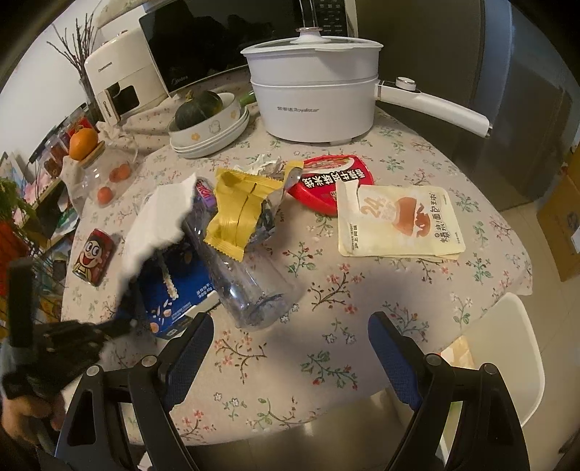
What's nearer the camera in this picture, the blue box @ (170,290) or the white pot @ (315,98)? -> the blue box
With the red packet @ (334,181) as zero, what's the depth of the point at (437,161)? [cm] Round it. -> approx. 5 cm
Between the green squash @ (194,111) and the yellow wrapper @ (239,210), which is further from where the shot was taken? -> the green squash
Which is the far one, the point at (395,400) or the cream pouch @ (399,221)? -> the cream pouch @ (399,221)
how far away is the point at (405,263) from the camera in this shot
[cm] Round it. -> approx. 22 cm
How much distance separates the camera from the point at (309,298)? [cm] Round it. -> approx. 21 cm
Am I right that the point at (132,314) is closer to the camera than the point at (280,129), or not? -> yes
